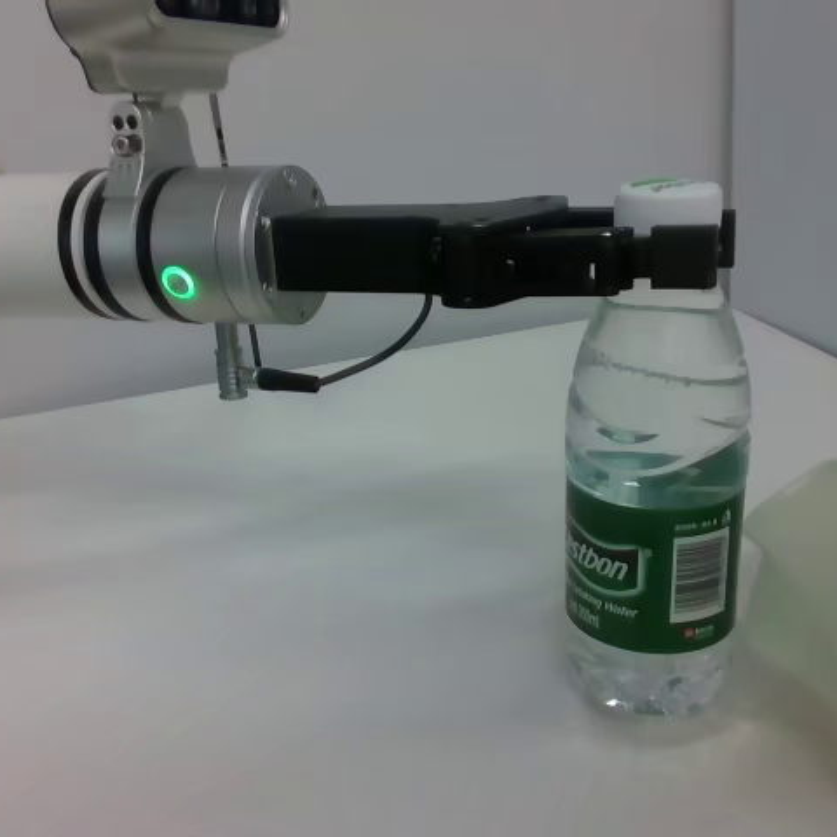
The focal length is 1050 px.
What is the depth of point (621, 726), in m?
0.38
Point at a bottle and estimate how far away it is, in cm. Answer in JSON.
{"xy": [660, 400], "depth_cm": 32.0}
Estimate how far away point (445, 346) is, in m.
0.77
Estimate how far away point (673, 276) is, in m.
0.31
